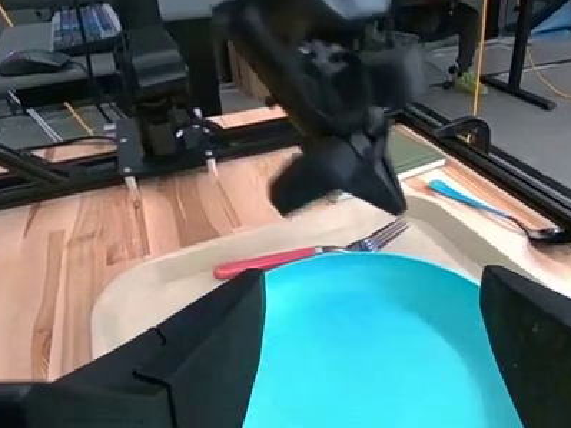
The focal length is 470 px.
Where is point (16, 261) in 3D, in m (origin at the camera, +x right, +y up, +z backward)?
(-0.286, -0.050, -0.532)

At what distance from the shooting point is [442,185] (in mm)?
575

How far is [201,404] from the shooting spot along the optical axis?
0.069m

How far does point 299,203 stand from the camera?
0.350 meters

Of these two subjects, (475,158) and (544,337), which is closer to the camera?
(544,337)

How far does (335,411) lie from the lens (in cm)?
32.6

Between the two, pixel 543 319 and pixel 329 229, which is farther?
pixel 329 229

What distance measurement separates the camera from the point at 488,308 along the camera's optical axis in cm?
9.8

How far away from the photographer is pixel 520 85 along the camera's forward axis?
130.47 inches

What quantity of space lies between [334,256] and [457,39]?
365.5 cm

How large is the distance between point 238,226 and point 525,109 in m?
3.101

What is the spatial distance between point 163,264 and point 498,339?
40.8 cm

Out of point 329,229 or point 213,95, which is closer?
point 329,229

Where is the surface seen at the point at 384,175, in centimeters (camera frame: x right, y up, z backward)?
(7.7, 3.0, -35.4)

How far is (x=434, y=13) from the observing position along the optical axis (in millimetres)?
3190

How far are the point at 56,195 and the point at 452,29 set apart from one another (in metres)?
3.267

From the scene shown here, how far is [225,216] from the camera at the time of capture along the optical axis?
567 mm
